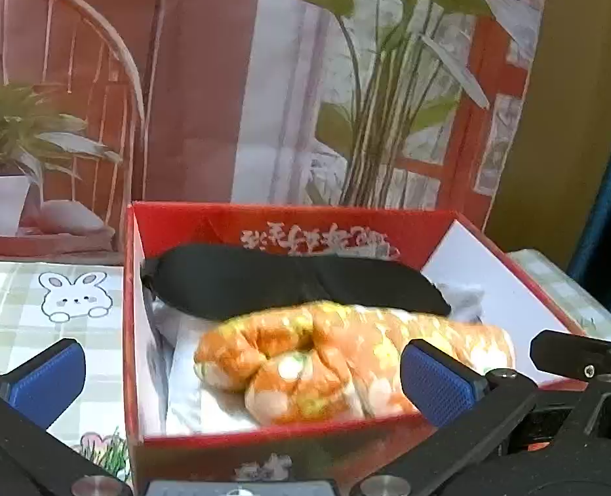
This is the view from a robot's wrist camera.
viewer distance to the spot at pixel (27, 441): 6.5 cm
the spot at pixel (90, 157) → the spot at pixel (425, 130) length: 42.2 cm
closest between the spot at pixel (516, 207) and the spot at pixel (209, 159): the spot at pixel (209, 159)
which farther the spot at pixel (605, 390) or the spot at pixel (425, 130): the spot at pixel (425, 130)
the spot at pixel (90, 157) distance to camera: 53.8 cm
